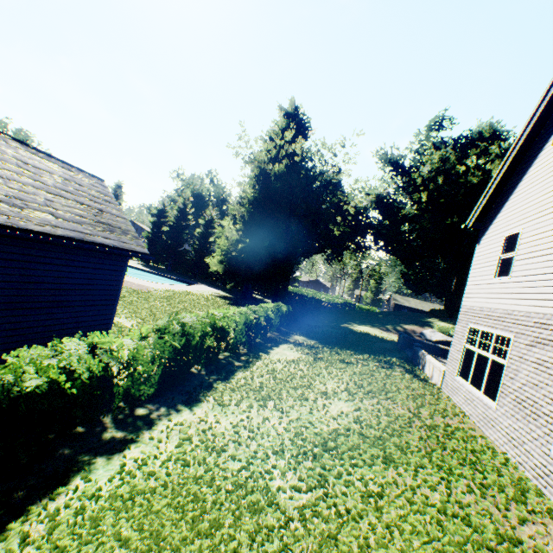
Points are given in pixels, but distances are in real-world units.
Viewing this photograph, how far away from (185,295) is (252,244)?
1023 cm

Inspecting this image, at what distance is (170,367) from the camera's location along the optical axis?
24.4 ft

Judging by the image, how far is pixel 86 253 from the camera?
26.2 ft

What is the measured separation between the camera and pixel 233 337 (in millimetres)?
11523

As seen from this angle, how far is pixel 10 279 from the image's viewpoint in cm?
636

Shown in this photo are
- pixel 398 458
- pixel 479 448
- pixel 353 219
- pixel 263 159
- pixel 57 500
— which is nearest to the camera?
pixel 57 500

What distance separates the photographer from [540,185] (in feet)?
26.2

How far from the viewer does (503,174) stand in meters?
9.70

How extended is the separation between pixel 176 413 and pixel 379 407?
5484mm

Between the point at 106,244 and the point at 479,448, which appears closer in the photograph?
the point at 479,448

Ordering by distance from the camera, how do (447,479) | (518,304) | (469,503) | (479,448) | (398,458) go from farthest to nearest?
1. (518,304)
2. (479,448)
3. (398,458)
4. (447,479)
5. (469,503)

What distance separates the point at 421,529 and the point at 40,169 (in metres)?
11.8

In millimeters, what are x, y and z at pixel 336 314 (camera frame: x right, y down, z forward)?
(9570, 6127, 44062)

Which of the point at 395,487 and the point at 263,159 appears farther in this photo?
the point at 263,159

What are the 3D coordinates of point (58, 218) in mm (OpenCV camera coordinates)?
(-5736, -1533, 7270)

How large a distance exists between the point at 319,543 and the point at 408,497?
6.40 ft

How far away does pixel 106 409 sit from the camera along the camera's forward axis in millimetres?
5988

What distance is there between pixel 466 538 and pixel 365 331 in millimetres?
23947

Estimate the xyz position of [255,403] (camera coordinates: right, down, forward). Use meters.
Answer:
(-0.57, 3.44, 7.46)

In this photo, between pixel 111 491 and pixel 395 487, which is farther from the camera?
pixel 395 487

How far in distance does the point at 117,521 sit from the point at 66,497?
0.91 meters

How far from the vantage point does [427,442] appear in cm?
616

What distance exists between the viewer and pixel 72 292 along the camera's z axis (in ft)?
25.8
